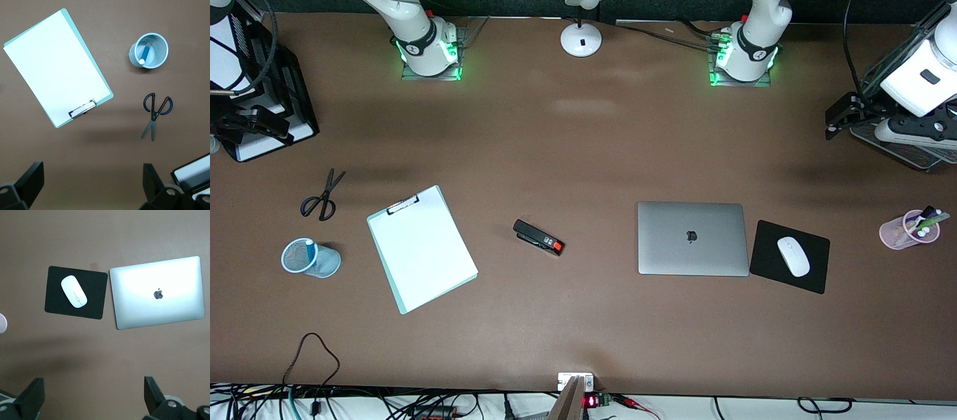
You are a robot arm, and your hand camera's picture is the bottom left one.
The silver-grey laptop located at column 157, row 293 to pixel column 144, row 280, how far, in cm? About 6.2 cm
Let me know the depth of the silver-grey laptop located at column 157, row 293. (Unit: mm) About 572 mm
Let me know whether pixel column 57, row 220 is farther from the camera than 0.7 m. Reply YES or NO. NO
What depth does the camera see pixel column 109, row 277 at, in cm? About 57.9 cm
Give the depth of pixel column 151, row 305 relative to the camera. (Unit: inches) About 22.7 in
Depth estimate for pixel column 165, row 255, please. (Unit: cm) About 56.5 cm
